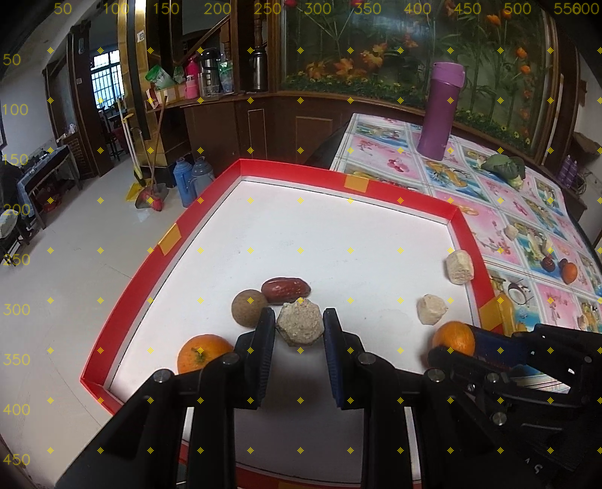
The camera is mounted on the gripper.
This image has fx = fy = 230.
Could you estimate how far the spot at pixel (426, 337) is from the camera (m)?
0.139 m
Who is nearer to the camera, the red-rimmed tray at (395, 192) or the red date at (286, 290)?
The red date
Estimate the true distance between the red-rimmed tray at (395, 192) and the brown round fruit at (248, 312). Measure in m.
0.193 m
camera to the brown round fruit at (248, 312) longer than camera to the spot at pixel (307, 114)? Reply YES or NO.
NO
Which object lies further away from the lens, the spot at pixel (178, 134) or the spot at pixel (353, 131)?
The spot at pixel (178, 134)
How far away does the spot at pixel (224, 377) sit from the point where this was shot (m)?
0.067 m
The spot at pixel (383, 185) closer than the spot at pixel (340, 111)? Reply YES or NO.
YES
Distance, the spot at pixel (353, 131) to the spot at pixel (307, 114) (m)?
0.935 m
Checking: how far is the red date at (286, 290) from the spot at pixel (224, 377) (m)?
0.081 m
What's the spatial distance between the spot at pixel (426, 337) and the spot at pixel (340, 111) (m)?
1.311 m
